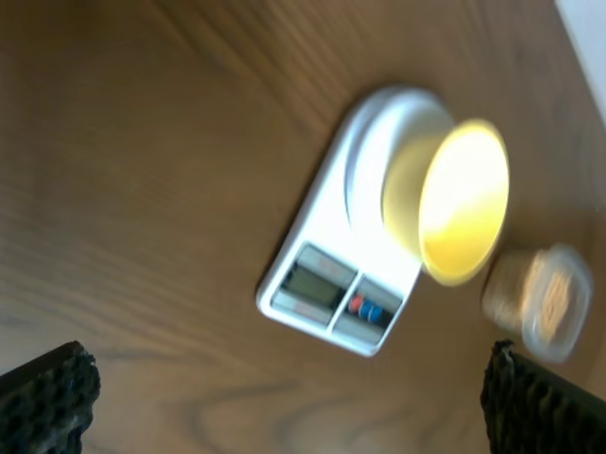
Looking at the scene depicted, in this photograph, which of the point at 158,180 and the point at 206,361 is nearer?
the point at 158,180

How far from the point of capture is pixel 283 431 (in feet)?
1.161

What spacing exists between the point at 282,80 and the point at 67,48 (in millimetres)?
137

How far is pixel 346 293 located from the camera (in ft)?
1.124

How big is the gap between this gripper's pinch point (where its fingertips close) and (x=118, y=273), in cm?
18.6

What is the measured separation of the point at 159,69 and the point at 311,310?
0.203 meters

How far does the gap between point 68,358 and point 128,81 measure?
0.622ft

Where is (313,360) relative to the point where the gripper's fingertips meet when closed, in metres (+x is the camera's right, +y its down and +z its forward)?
(0.012, 0.083, 0.266)

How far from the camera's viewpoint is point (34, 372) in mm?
75

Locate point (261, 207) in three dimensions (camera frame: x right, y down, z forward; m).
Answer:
(-0.030, -0.014, 0.301)

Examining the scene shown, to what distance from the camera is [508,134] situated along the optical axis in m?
0.503

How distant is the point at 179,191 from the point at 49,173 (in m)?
0.073

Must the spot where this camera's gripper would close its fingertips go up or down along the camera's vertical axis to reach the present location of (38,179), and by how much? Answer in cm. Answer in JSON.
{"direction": "up", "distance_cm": 5.9}

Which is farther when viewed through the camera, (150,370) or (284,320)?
(284,320)

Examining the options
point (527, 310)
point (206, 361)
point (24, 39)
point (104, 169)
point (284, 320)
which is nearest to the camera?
point (24, 39)

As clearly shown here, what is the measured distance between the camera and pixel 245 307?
307mm

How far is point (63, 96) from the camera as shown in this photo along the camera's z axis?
0.697 feet

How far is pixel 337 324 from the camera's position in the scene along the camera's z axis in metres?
0.348

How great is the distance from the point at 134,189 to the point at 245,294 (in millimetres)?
112

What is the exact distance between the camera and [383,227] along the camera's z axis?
331mm

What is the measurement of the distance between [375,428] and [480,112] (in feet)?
1.190

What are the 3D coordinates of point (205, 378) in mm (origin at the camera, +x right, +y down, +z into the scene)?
(-71, 111, 296)

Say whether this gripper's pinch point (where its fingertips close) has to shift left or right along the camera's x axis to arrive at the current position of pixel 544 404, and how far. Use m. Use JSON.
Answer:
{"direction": "right", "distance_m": 0.048}

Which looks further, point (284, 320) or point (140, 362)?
point (284, 320)

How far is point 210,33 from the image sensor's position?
0.255 m

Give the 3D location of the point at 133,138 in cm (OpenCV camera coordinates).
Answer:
(-10.0, -5.2, 23.8)

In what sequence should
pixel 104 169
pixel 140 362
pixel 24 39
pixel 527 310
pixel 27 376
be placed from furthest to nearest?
pixel 527 310, pixel 140 362, pixel 104 169, pixel 24 39, pixel 27 376
